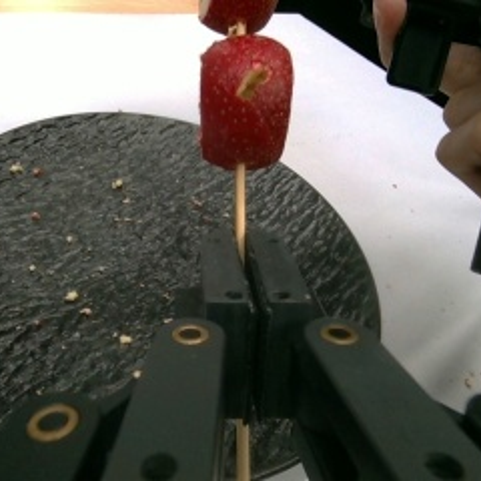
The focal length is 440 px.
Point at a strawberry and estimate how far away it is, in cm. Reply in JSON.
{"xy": [245, 63], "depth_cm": 9.1}
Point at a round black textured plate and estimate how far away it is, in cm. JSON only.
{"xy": [75, 209], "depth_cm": 21.5}
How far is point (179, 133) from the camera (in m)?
0.27
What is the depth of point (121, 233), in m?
0.21
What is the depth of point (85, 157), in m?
0.24
